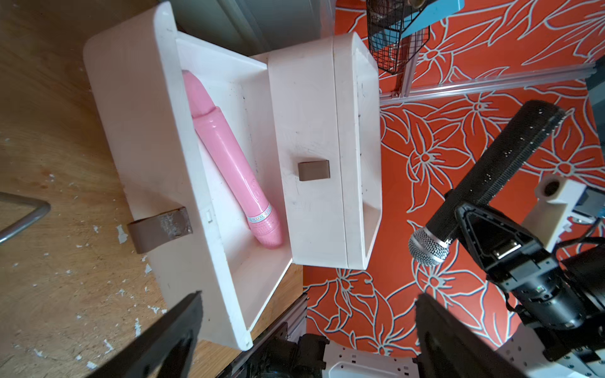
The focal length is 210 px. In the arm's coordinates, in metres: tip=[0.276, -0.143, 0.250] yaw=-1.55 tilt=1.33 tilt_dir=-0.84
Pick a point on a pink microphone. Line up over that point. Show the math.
Pink microphone: pixel (213, 129)
Going straight down, the gripper lands at: (18, 274)
Offset right in the image ≈ 0.068 m
Offset up in the image ≈ 0.129 m
Image right, in the arm's axes = (cos(yaw), sin(yaw)) = (cos(-1.55), sin(-1.55)) = (0.021, -1.000)
Image up, in the arm's axes = (-sin(yaw), cos(yaw)) = (1.000, 0.021)
Move = offset right · image right + offset up · image up = 0.068 · (0.021, -1.000) + 0.129 · (1.000, 0.021) = (0.130, -0.065) m
Goal = tip + move = (0.276, -0.143) + (0.130, -0.065) = (0.406, -0.208) m
Distance to move = √(0.130² + (-0.065)²) = 0.145 m
Lined up before moving (within 0.02 m)? 0.145 ≥ 0.02, so no
